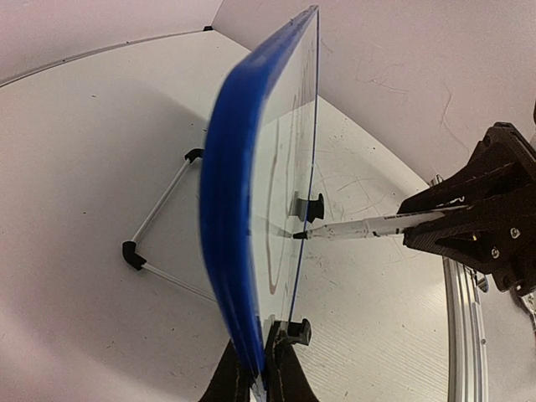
Question: Would the hand remain short of the white marker following a 2 centimeters forward move along its axis? True or false?
Answer: true

Question: sideways + vertical offset from gripper axis to the white marker
Answer: 5.5 centimeters to the right, 1.9 centimeters up

